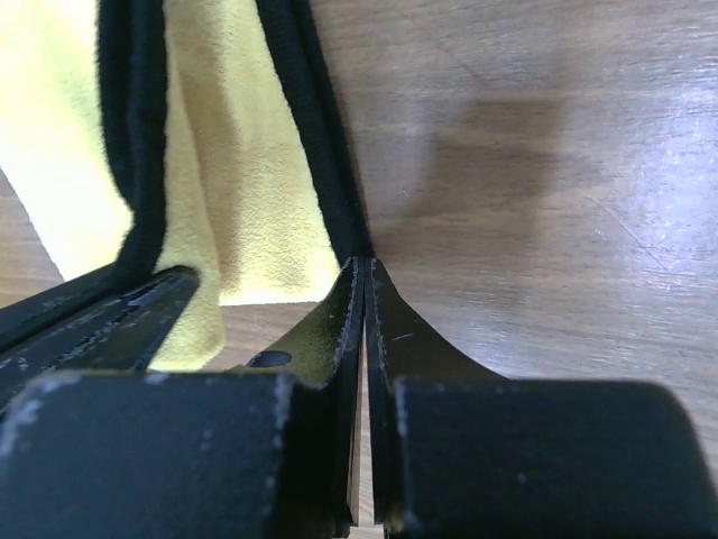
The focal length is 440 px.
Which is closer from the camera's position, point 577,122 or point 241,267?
point 577,122

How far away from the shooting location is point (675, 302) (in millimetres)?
128

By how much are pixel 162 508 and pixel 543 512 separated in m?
0.03

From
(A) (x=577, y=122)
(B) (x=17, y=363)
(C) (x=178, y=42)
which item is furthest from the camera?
(C) (x=178, y=42)

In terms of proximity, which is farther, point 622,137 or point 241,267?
point 241,267

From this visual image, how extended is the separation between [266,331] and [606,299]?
0.425ft

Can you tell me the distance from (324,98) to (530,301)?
9.6 cm

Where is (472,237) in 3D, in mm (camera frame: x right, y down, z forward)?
(36, -9, 145)

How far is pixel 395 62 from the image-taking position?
0.457 ft

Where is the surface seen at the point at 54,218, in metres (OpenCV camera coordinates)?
(-0.142, -0.020, 0.201)

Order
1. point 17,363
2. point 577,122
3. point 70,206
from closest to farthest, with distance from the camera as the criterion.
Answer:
point 17,363 < point 577,122 < point 70,206

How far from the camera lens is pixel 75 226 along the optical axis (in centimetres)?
19.8

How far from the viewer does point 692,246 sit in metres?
0.12

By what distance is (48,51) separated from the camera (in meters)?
0.17

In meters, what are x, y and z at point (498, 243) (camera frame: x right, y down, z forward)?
(0.044, -0.007, 0.143)

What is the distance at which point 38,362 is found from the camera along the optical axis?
4.03 inches

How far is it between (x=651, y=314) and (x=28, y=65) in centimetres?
24.3

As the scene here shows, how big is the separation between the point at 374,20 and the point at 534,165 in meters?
0.07

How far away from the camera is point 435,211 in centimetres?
14.8

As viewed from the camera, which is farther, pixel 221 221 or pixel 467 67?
pixel 221 221

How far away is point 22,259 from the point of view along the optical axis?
0.25 meters

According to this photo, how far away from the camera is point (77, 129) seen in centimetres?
18.5

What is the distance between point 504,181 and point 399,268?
0.152 ft
